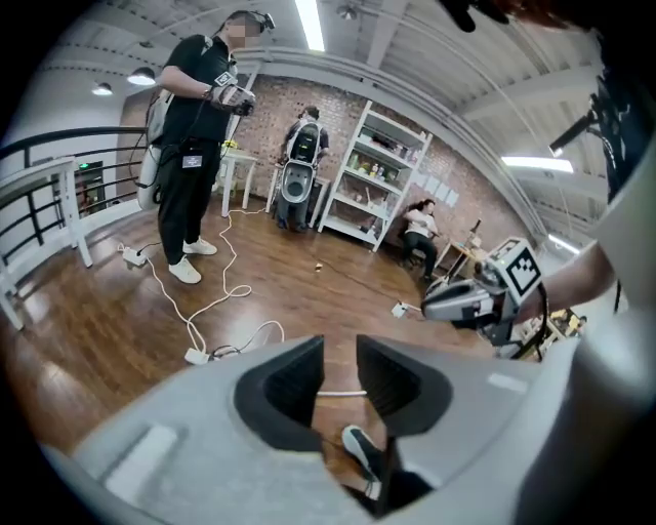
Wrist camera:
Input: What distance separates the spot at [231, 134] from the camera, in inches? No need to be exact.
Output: 74 in
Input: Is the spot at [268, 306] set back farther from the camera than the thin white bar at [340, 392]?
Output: yes
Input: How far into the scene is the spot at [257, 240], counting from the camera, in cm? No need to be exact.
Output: 145 cm
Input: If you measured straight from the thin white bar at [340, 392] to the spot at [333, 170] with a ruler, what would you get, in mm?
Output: 2722 mm
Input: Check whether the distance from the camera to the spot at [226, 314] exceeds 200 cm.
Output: no
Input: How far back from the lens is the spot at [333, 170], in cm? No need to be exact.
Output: 232 cm
